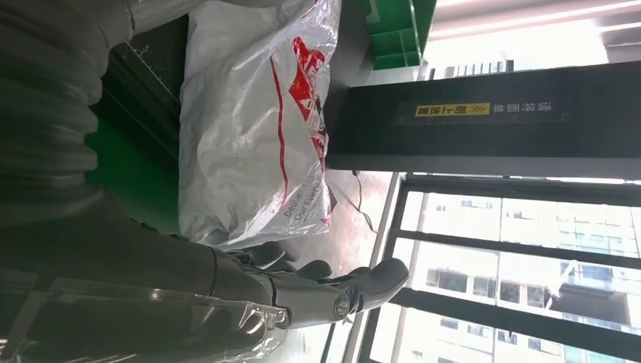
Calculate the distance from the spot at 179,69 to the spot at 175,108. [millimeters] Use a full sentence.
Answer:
The spot at 175,108 lies at a distance from the spot at 179,69 of about 30 mm.
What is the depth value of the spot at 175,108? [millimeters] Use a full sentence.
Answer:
Measured from the camera, the spot at 175,108 is 250 mm away.
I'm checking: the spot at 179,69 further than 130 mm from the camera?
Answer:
yes
